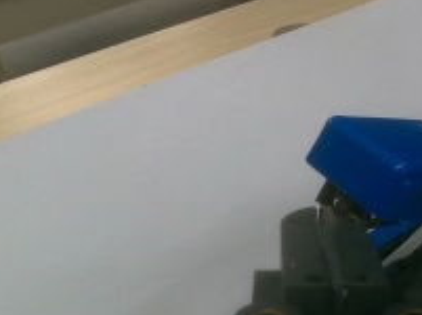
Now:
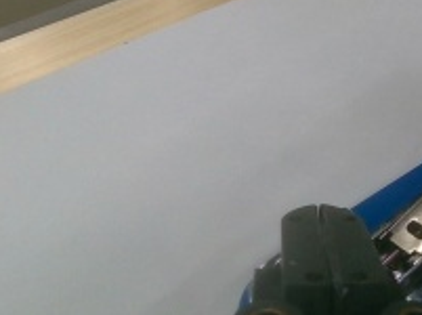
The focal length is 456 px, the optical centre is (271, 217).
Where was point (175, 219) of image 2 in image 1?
[181, 256]
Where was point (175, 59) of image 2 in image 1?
[185, 105]
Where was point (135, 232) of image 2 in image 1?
[146, 266]
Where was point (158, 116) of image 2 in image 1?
[169, 159]
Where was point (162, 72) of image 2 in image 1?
[174, 117]
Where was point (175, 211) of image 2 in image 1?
[181, 249]
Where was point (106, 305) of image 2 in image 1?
out of view
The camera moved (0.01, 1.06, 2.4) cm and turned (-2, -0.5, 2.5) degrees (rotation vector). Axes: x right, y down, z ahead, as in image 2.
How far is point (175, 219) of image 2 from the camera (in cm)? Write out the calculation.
Same point in image 1: (181, 256)
Lens distortion: small
Corrected for the turn = (181, 256) rotated by (2, 0.5, -2.5) degrees = (187, 244)
Disparity in y = 244 - 219 = 25 px
Pixels from centre = 244 - 217 = 27 px
Depth = (focal length · move down - pixels from centre · move ahead) / disparity = (456 · 1.06 - 27 · 2.4) / 25 = (483.36 - 64.8) / 25 = 418.56 / 25 = 16.7 cm
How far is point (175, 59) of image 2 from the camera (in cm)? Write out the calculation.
Same point in image 1: (185, 105)
Lens distortion: small
Corrected for the turn = (185, 105) rotated by (2, 0.5, -2.5) degrees = (183, 92)
Disparity in y = 92 - 59 = 33 px
Pixels from centre = 92 - 217 = -125 px
Depth = (focal length · move down - pixels from centre · move ahead) / disparity = (456 · 1.06 - (-125) · 2.4) / 33 = (483.36 - (-300)) / 33 = 783.36 / 33 = 23.7 cm
